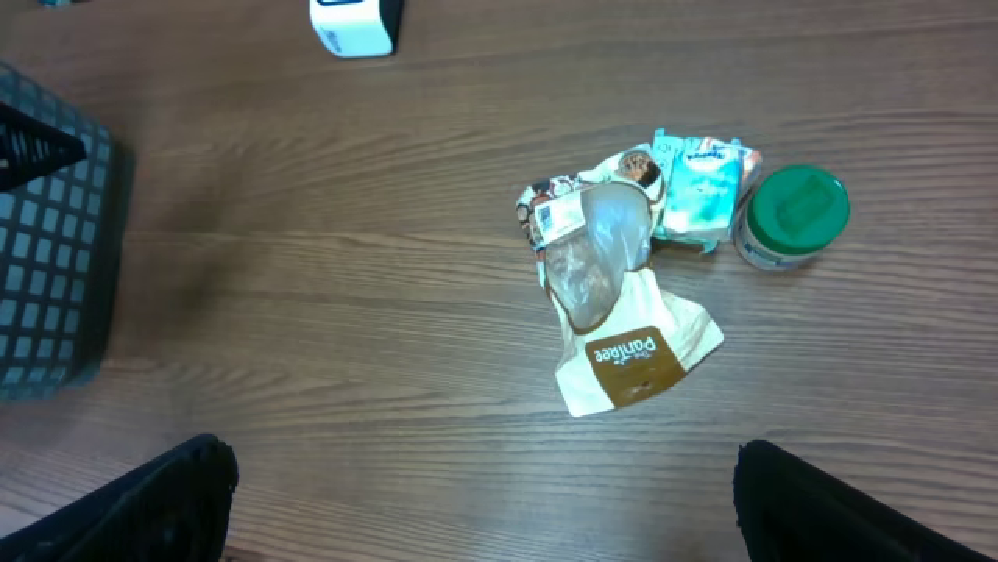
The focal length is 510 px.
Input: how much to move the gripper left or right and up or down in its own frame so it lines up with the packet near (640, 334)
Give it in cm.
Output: 11.3 to the right / 13.6 down
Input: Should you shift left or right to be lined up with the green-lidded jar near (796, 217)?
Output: right
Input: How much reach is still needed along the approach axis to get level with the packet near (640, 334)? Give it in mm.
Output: 276
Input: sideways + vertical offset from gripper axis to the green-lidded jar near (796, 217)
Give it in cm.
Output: 22.1 to the right / 4.3 down
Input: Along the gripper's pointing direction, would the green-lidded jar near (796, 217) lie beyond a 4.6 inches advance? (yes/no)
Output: yes
